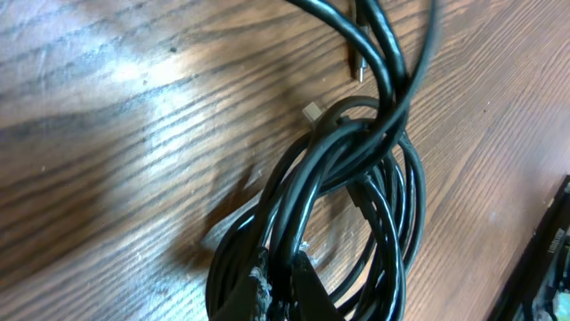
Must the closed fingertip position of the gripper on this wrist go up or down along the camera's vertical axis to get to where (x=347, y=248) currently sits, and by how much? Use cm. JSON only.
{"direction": "down", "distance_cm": 1.9}

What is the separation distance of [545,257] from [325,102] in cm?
38.3

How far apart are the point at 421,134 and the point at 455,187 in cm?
7.3

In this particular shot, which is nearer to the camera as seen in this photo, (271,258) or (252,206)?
(271,258)

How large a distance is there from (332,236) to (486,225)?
0.216 metres

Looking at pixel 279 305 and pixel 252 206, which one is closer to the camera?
pixel 279 305

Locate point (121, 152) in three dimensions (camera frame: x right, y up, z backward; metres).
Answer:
(-0.058, 0.003, -0.102)

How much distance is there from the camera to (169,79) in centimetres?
10.8

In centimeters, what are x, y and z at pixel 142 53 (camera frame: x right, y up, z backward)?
(-5.1, 3.8, -10.2)

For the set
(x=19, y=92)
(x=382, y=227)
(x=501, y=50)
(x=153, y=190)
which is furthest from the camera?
(x=501, y=50)

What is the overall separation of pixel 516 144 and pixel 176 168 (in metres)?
0.354

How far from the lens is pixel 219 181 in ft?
0.405

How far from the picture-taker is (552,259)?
0.340 m

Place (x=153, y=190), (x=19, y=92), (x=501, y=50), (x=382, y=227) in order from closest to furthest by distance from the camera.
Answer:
1. (x=19, y=92)
2. (x=153, y=190)
3. (x=382, y=227)
4. (x=501, y=50)

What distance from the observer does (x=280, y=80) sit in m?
0.135

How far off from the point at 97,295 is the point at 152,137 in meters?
0.059

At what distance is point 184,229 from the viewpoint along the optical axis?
117 millimetres

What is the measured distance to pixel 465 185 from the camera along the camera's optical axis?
0.254 m

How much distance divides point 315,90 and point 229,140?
53 mm

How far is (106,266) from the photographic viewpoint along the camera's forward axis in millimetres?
103

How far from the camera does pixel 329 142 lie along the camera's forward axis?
0.103 metres

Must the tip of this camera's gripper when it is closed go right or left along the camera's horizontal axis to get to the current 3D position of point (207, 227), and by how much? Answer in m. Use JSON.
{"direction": "left", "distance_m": 0.032}

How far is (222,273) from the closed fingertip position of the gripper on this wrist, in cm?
3.2

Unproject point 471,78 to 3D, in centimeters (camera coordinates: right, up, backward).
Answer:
(15.5, 6.9, -23.9)

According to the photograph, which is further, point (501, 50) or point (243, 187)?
point (501, 50)

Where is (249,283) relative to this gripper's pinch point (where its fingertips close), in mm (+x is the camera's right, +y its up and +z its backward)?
(-8, 5, 27)

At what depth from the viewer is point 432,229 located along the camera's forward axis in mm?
229
